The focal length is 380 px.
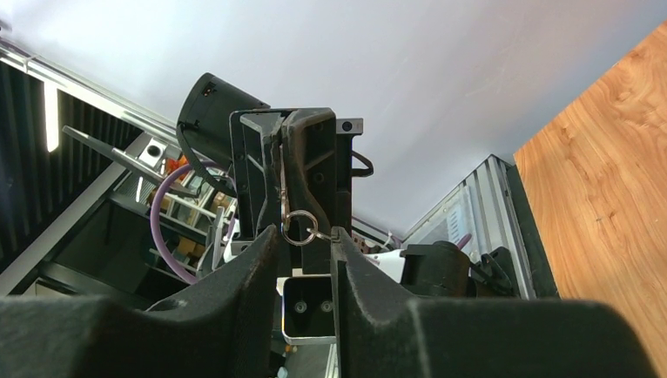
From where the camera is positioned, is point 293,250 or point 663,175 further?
point 663,175

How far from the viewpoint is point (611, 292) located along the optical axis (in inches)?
14.94

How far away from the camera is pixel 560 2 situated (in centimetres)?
51.1

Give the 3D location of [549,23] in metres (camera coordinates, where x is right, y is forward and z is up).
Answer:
(0.303, 0.530, 0.233)

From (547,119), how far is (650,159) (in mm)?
237

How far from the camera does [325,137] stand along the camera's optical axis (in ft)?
0.675

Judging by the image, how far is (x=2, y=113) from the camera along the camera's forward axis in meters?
2.704

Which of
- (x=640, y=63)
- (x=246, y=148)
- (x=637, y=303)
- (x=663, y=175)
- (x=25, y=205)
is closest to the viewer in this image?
(x=246, y=148)

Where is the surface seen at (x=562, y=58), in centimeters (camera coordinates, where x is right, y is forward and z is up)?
(33.7, 55.8, 19.2)

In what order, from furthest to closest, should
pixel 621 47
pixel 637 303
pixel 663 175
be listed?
pixel 621 47 → pixel 663 175 → pixel 637 303

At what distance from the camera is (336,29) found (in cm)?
59.0

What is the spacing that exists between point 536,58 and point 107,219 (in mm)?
4697

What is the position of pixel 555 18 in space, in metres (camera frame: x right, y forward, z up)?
(0.309, 0.525, 0.237)

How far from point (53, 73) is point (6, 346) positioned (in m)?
0.910

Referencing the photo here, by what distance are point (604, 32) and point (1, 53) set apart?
3.393ft

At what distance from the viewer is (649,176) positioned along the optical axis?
1.316 ft

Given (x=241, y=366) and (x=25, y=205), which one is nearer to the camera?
(x=241, y=366)

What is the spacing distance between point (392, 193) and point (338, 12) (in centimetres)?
37.7

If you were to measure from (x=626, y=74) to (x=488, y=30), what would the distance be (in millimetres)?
183

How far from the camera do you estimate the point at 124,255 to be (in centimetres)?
419.8

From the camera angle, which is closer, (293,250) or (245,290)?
(245,290)

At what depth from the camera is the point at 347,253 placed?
0.112m

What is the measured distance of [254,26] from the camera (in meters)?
0.609
